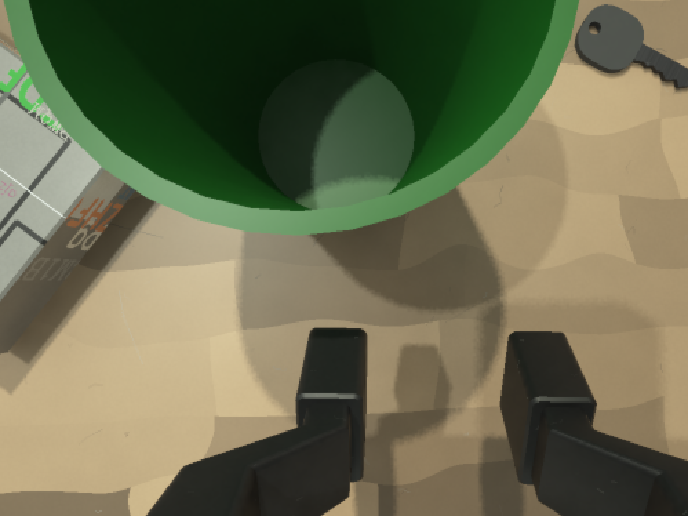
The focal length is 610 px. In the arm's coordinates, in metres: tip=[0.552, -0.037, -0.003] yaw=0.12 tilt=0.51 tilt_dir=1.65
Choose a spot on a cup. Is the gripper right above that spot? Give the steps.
Cup: pixel (291, 50)
Going straight down, the gripper lands at: (409, 336)
Gap right in the picture ≈ -0.036 m
Gap up in the picture ≈ 0.080 m
Picture right, in the arm's axes = (cos(yaw), sin(yaw)) = (cos(0.12), sin(0.12)) = (0.993, 0.120)
Picture up, in the arm's axes = (-sin(yaw), cos(yaw)) = (-0.120, 0.993)
Move = gap right · picture right + gap up · picture up = -0.036 · (0.993, 0.120) + 0.080 · (-0.120, 0.993) = (-0.045, 0.075) m
New position = tip + move = (0.552, -0.037) + (-0.045, 0.075) = (0.507, 0.038) m
Length of the move = √((-0.045)² + 0.075²) = 0.087 m
Lined up (within 0.02 m)? 0.087 ≥ 0.02, so no
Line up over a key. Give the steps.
Key: pixel (623, 46)
Going straight down, the gripper lands at: (409, 336)
Gap right in the picture ≈ 0.064 m
Gap up in the picture ≈ 0.089 m
Picture right, in the arm's axes = (cos(yaw), sin(yaw)) = (cos(0.12), sin(0.12)) = (0.993, 0.120)
Picture up, in the arm's axes = (-sin(yaw), cos(yaw)) = (-0.120, 0.993)
Move = gap right · picture right + gap up · picture up = 0.064 · (0.993, 0.120) + 0.089 · (-0.120, 0.993) = (0.053, 0.096) m
New position = tip + move = (0.552, -0.037) + (0.053, 0.096) = (0.605, 0.059) m
Length of the move = √(0.053² + 0.096²) = 0.110 m
Lined up already (within 0.02 m)? 0.110 ≥ 0.02, so no
